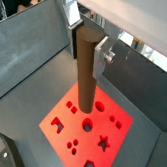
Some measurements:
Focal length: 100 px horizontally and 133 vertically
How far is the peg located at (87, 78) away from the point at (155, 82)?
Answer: 29.9 centimeters
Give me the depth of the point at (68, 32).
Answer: 13.1 centimeters
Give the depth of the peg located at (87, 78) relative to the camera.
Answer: 16.0 centimeters
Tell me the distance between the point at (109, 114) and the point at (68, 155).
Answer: 16.9 centimeters
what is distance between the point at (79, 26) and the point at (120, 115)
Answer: 29.5 centimeters
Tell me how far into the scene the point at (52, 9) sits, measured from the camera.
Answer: 55.5 centimeters
